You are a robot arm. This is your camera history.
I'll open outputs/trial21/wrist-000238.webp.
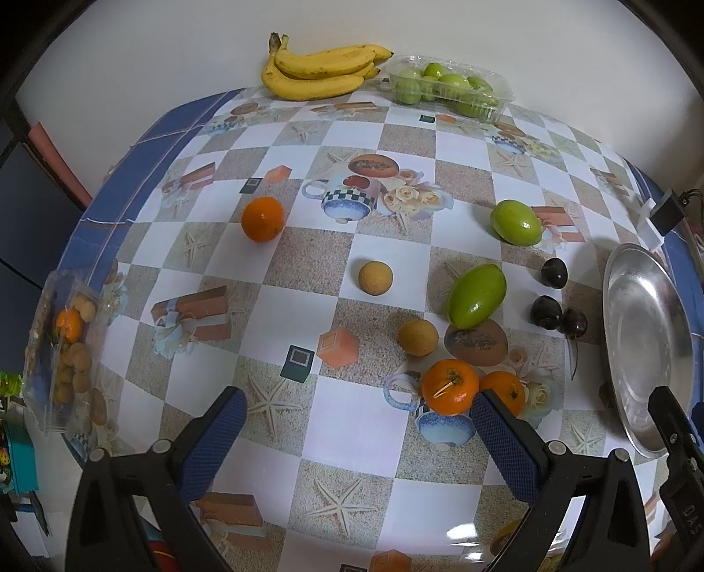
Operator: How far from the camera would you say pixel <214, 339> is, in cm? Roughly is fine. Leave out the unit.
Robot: 20
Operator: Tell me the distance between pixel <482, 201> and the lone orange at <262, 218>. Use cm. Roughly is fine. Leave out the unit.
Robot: 21
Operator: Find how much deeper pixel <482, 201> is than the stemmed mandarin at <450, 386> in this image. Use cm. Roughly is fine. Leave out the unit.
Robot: 9
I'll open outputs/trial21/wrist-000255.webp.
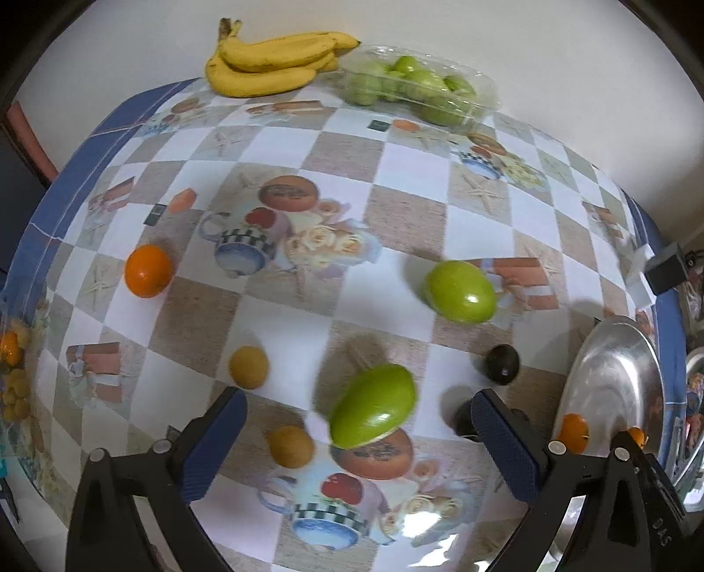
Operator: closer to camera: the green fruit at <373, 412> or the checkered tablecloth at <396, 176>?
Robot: green fruit
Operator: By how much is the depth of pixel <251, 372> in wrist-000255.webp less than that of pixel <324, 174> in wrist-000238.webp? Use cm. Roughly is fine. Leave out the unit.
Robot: 11
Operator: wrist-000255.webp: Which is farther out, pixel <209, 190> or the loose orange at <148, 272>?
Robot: pixel <209, 190>
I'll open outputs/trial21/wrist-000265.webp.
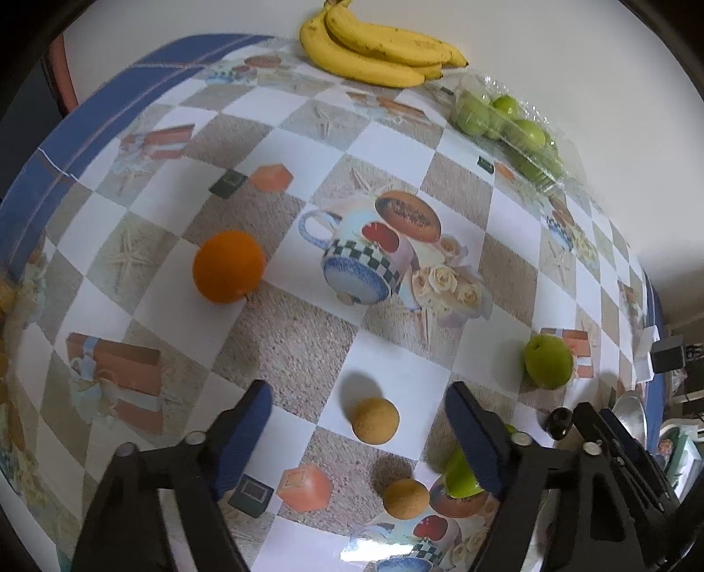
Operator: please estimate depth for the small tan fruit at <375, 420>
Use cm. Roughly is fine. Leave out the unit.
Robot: 13
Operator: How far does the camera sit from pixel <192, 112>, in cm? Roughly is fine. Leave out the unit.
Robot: 17
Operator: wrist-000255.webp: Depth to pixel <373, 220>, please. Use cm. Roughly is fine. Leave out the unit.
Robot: 20
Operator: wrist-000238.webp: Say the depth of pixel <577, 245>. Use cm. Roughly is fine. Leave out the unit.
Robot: 21
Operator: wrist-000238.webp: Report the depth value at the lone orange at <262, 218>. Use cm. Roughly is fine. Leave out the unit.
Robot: 20
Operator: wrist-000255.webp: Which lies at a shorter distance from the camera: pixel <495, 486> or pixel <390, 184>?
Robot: pixel <495, 486>
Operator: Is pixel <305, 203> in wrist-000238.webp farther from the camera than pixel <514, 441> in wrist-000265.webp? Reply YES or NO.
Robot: YES
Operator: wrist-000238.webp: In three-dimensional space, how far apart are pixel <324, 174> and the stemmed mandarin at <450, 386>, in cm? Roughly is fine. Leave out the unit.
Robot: 23
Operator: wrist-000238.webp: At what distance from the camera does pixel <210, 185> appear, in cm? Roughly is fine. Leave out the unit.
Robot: 27
